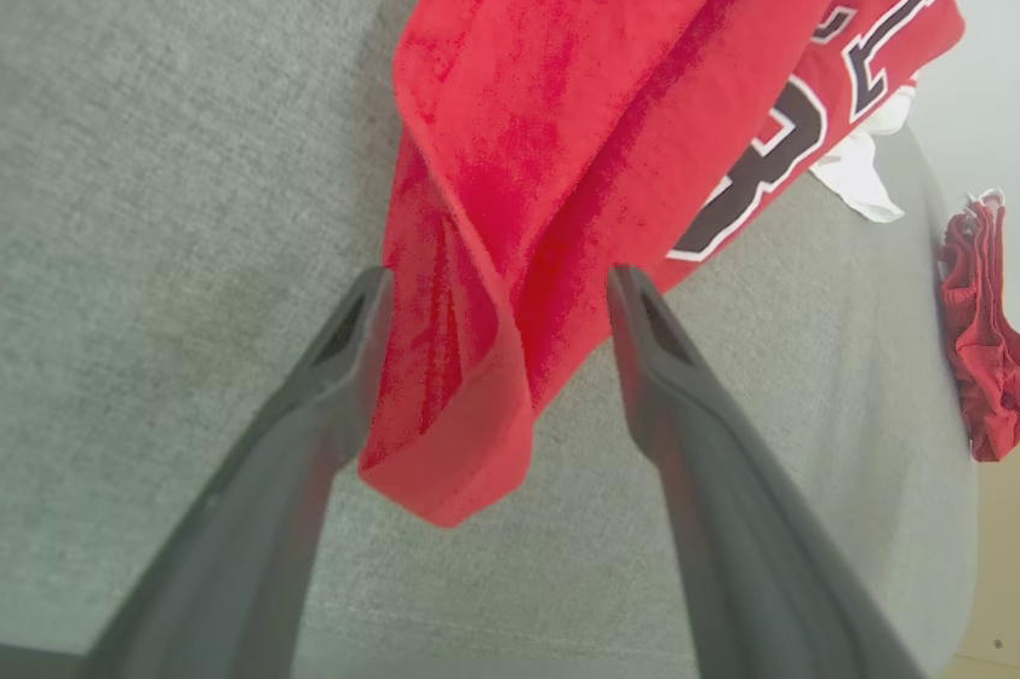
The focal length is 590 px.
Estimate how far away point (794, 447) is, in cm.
26.8
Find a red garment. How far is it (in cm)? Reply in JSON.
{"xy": [990, 347], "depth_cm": 42.2}
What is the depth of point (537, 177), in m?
0.15
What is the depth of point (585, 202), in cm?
15.6
